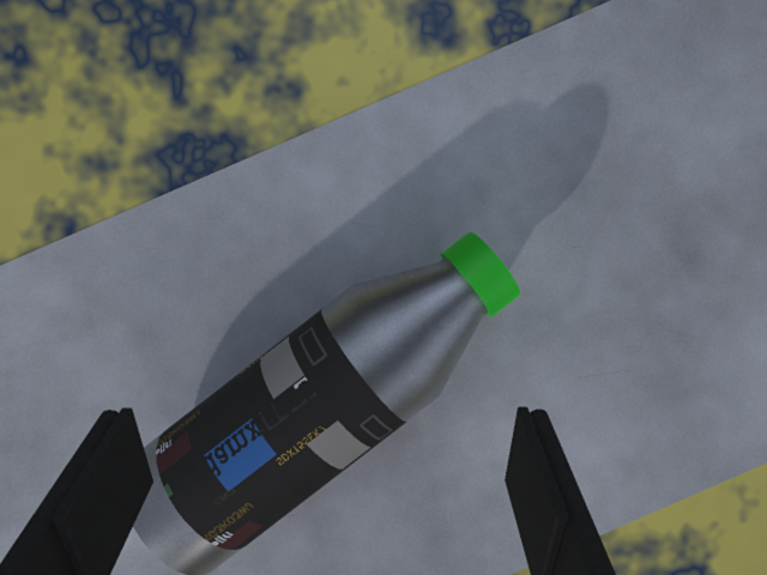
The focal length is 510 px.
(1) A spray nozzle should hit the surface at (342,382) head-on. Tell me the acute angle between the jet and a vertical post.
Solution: Approximately 8 deg
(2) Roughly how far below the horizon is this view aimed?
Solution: Approximately 86 deg
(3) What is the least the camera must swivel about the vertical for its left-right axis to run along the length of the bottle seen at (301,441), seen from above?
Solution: Approximately 38 deg
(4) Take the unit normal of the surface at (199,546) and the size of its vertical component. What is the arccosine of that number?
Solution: Approximately 25 deg
